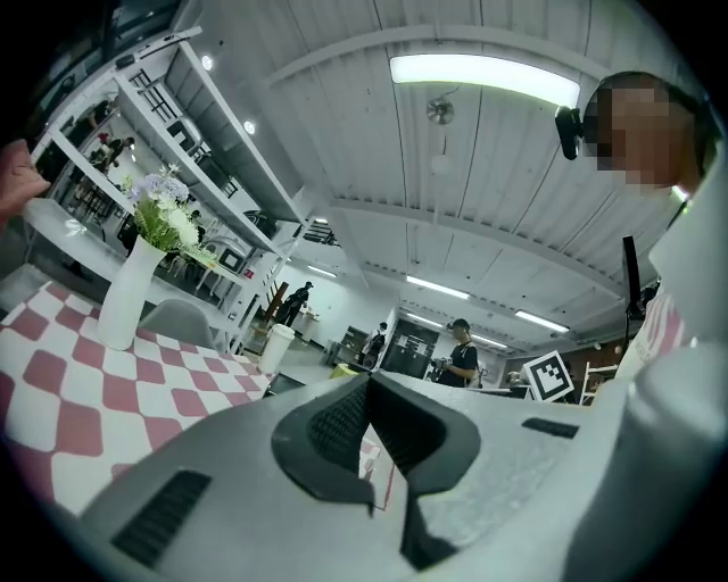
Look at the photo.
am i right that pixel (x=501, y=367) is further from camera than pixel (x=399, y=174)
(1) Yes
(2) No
(1) Yes
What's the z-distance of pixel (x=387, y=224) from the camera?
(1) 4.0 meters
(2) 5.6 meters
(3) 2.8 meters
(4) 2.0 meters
(3) 2.8 meters
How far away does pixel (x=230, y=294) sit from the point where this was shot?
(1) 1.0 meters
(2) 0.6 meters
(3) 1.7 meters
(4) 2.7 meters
(3) 1.7 meters
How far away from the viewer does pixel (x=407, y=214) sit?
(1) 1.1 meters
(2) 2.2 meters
(2) 2.2 meters
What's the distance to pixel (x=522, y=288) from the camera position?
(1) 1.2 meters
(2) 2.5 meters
(2) 2.5 meters
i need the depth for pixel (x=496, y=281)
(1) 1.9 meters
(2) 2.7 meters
(2) 2.7 meters
